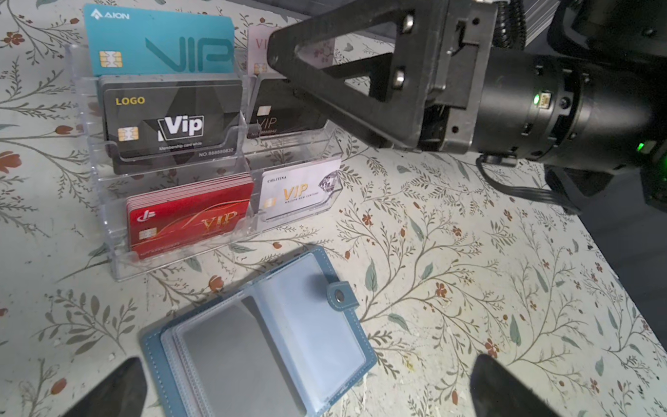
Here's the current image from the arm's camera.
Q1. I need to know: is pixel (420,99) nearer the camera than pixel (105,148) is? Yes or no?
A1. yes

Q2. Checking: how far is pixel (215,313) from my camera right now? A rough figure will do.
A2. 23 centimeters

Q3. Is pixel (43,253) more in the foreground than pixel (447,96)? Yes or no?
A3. no

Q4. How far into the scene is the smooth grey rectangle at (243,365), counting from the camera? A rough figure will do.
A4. 23 centimeters

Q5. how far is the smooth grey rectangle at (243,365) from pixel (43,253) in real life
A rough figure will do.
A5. 15 centimeters

